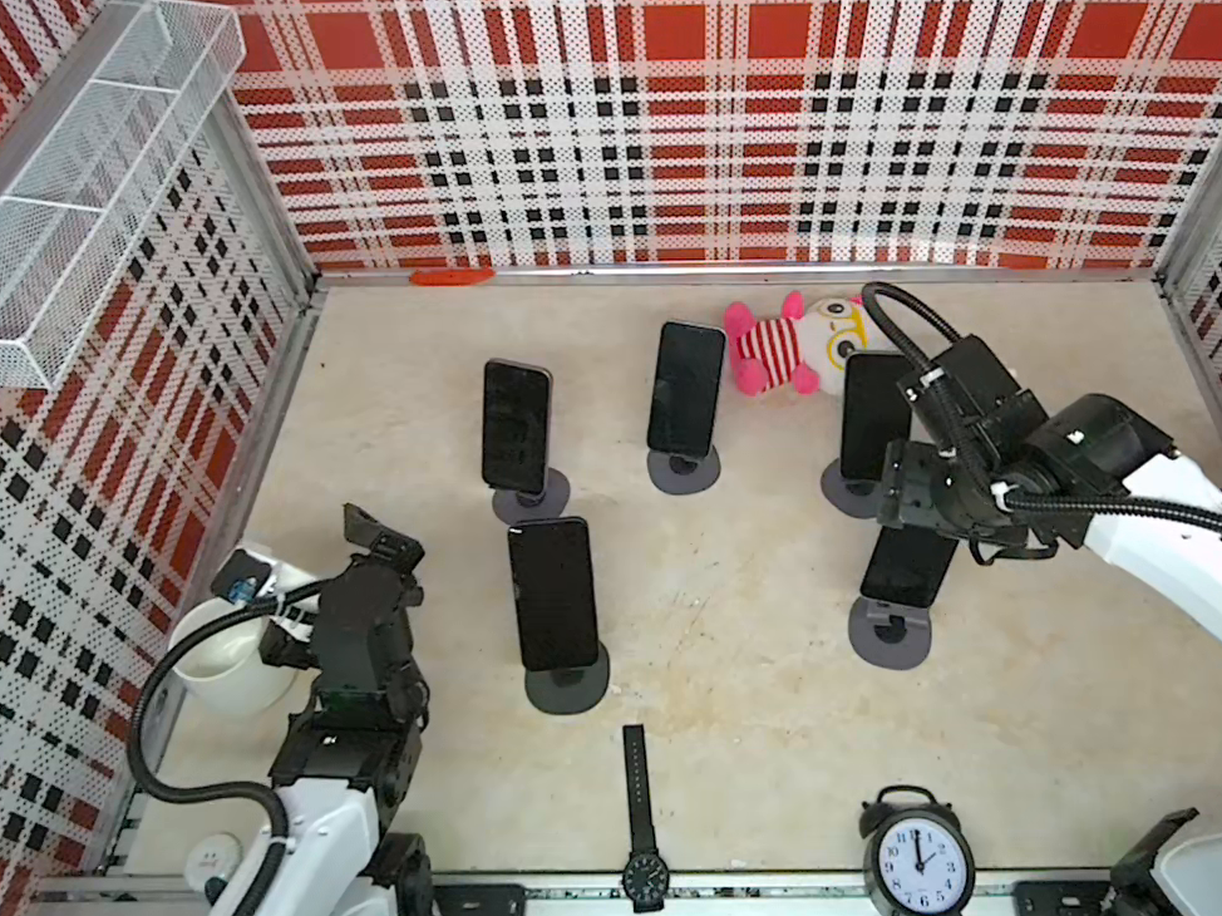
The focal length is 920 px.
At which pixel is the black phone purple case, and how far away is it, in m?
(557, 617), 0.827 m
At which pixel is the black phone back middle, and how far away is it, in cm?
(684, 408), 96.3 cm
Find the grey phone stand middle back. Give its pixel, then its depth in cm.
(681, 474), 103.0 cm
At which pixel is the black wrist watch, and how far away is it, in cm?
(646, 880), 77.2 cm
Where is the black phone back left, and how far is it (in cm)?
(518, 394), 90.5 cm
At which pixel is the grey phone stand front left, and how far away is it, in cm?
(579, 688), 88.2 cm
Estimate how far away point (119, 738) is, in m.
0.886
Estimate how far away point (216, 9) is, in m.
0.896
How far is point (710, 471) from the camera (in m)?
1.037
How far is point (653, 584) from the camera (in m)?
0.949
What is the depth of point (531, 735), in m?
0.869
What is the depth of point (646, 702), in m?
0.879
